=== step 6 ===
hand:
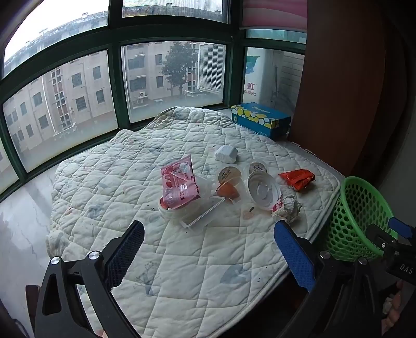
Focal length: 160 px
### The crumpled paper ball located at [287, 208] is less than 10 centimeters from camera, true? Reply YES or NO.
NO.

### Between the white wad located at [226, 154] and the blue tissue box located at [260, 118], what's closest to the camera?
The white wad.

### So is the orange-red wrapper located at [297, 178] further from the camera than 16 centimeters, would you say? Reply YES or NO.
YES.

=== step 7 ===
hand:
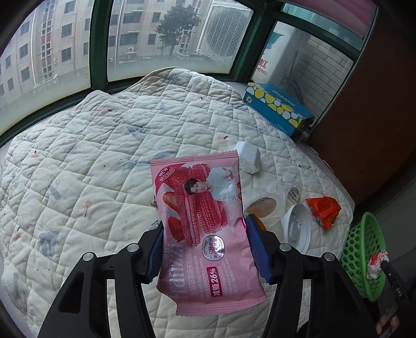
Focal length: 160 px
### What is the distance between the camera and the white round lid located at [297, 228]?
Roughly 25 centimeters.

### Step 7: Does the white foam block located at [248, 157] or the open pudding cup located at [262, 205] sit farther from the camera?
The white foam block.

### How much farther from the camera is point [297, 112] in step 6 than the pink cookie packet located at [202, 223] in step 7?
40 centimeters.

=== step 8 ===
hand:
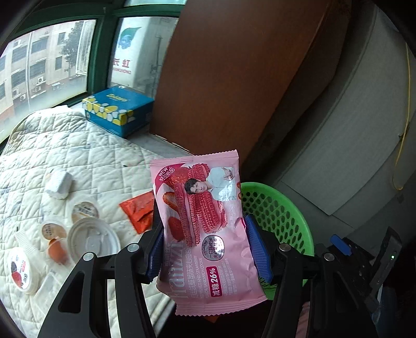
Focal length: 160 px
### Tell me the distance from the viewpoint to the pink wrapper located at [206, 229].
Roughly 10 centimeters.

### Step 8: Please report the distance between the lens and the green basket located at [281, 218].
Roughly 40 centimeters.

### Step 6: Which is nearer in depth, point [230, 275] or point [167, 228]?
Point [230, 275].

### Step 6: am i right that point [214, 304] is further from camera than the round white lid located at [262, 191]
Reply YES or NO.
NO.

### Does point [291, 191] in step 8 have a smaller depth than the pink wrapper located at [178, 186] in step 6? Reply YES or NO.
NO.

